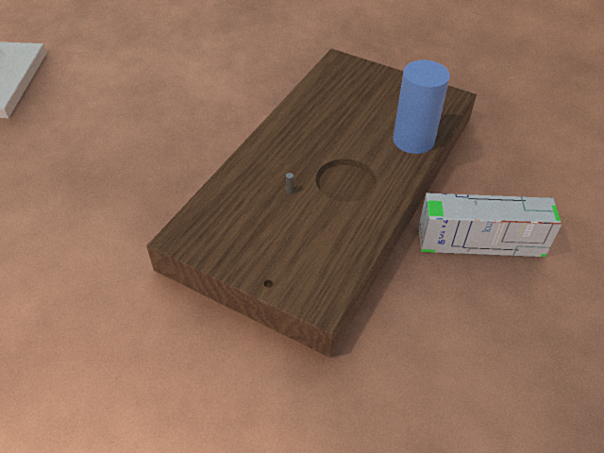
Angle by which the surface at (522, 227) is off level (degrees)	90
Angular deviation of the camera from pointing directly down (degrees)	41
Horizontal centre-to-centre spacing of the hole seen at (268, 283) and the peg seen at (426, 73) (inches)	5.6
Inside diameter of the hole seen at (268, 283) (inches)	0.2
